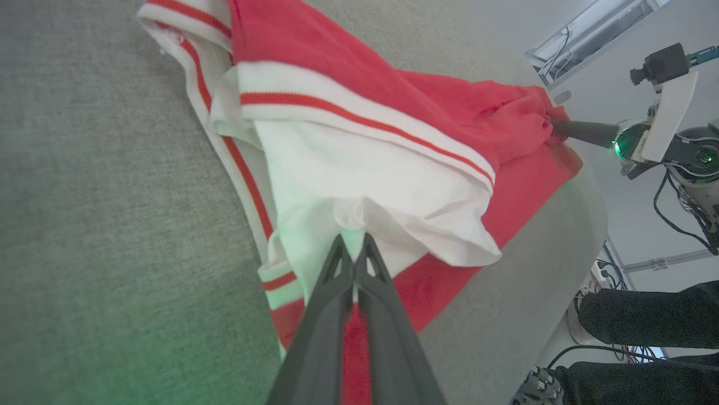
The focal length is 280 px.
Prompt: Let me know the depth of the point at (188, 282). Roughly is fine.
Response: 10 cm.

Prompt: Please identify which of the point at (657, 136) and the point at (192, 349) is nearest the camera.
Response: The point at (192, 349).

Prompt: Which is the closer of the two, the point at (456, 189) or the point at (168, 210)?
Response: The point at (168, 210).

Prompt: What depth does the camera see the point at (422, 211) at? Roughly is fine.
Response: 15 cm.

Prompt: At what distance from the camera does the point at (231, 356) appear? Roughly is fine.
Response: 10 cm.

